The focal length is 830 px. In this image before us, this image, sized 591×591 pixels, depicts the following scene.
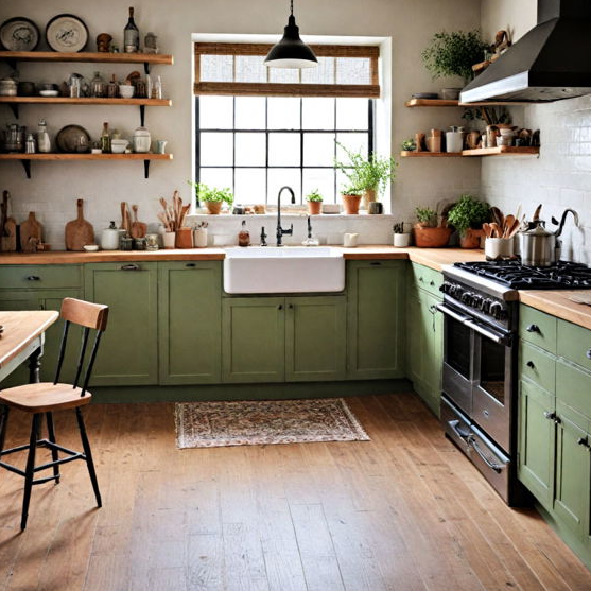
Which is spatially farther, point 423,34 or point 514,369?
point 423,34

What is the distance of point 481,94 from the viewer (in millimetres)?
4655

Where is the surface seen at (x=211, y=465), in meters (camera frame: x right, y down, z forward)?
(-0.44, 0.89, 4.41)

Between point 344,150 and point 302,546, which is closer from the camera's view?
point 302,546

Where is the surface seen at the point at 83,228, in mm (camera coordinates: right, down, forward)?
(-1544, -486, 5993)

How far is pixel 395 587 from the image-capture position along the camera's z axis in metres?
3.13

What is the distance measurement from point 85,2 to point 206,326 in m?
2.49

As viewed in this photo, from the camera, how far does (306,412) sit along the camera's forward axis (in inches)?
213

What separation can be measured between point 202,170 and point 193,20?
112 cm

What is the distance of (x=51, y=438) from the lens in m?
4.08

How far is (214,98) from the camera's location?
6355mm

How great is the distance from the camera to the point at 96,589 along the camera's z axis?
3.09 meters

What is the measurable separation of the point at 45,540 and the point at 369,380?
2.88 meters

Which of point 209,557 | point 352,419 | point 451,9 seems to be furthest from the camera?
point 451,9

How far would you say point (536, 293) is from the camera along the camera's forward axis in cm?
370

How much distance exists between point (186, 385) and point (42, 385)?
5.95 ft

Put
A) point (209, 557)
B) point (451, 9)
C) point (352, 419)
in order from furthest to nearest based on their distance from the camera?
point (451, 9), point (352, 419), point (209, 557)

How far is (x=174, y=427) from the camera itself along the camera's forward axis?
201 inches

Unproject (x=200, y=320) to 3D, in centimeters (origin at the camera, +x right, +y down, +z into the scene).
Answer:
(-65, 17, 561)

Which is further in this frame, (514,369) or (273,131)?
(273,131)

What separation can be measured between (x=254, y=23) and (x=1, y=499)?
381cm

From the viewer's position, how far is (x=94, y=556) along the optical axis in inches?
132

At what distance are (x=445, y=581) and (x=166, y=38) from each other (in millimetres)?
4337
